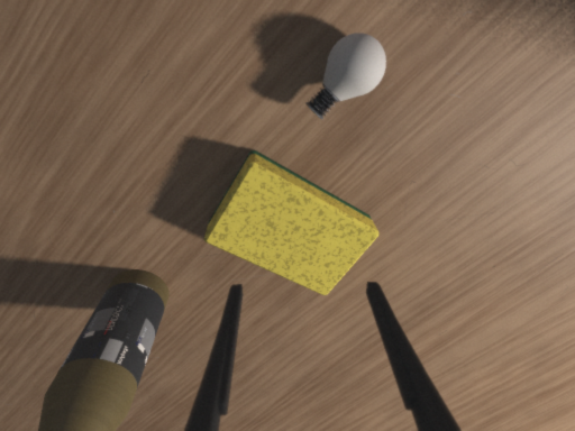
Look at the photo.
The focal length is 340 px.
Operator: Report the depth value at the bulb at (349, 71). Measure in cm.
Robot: 16.7
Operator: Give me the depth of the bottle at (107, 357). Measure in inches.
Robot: 7.5
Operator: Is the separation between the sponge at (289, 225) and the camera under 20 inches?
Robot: yep
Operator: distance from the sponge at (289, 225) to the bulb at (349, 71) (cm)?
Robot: 9.5
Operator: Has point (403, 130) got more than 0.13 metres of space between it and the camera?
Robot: yep
